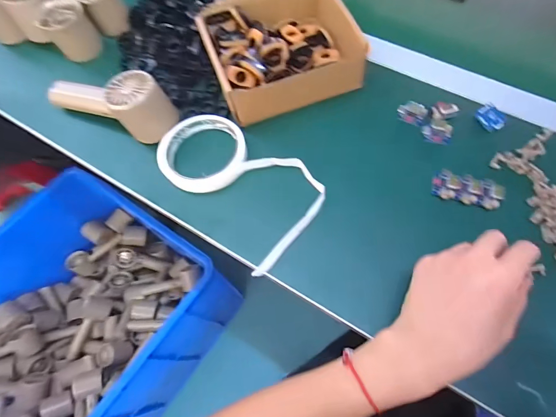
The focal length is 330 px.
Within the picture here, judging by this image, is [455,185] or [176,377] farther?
[176,377]

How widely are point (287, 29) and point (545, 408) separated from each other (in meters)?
0.62

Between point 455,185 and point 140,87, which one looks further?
point 140,87

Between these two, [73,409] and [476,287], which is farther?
[73,409]

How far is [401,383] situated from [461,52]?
3.361 ft

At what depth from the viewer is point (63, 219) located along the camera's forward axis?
1017mm

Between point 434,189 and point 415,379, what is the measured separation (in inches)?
7.36

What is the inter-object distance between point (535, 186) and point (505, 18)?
2.356 feet

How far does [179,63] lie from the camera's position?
1.446 feet

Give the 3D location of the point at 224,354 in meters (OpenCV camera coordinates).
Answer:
(-0.146, 0.417, 0.965)

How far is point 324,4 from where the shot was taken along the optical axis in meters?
0.42

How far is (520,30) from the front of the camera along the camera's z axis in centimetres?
71.9

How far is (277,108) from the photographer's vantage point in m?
0.40

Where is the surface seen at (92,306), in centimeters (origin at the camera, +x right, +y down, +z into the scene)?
(-45.9, 24.6, 88.8)

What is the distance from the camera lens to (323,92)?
39.7 centimetres

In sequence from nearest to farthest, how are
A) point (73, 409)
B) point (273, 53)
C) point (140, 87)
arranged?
point (140, 87) < point (273, 53) < point (73, 409)

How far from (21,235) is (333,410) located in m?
0.97

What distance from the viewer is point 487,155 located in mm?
333

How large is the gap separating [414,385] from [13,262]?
106.2 cm

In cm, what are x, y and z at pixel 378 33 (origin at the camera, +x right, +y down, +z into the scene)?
(38.9, -67.0, 122.6)

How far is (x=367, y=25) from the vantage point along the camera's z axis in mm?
1260

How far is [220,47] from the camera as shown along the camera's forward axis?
405 millimetres

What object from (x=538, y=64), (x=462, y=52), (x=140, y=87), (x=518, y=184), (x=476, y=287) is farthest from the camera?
(x=462, y=52)
